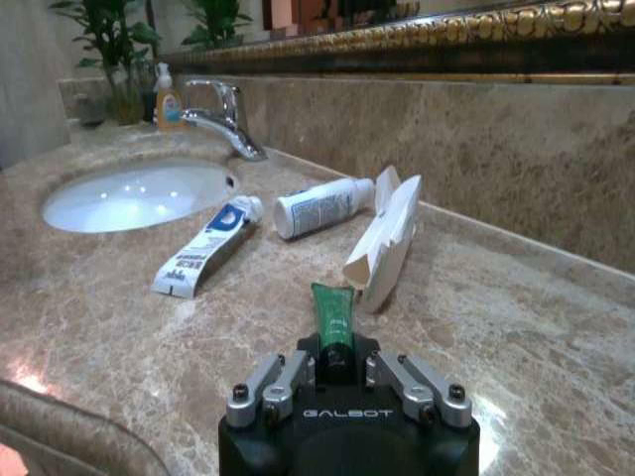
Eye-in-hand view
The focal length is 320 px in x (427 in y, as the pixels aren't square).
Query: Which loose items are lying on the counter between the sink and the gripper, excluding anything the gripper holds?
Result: A white and blue squeeze tube, a white bottle and a folded piece of white paper are lying there.
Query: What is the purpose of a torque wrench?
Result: A torque wrench is used to tighten a fastener to a specified torque.
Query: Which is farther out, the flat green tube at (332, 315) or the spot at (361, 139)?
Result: spot at (361, 139)
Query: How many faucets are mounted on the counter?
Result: One faucet.
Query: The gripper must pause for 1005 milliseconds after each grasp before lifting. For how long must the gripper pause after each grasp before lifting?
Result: The gripper must pause for 1005 milliseconds.
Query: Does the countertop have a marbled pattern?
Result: Yes, it does.
